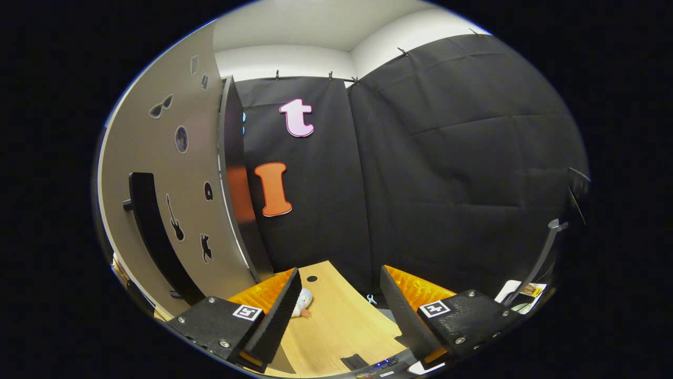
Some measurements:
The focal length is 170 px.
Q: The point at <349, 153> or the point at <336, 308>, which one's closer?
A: point at <336, 308>
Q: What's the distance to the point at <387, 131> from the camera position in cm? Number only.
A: 85.6
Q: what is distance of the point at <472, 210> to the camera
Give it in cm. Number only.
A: 50.0
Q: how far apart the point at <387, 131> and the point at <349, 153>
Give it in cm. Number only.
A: 30.2
